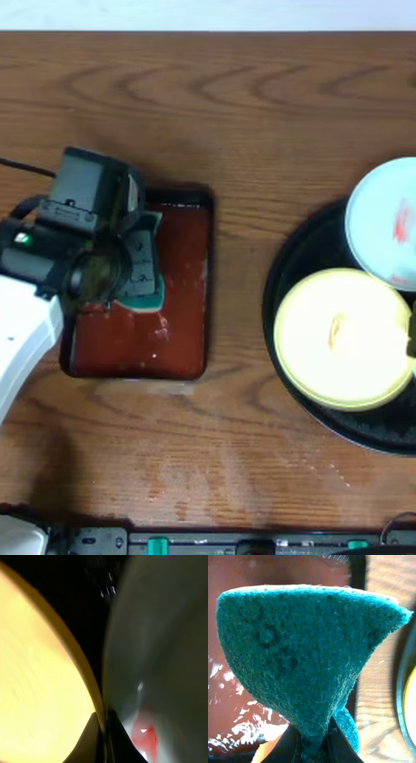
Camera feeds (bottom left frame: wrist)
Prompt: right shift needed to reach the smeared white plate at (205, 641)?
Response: Yes

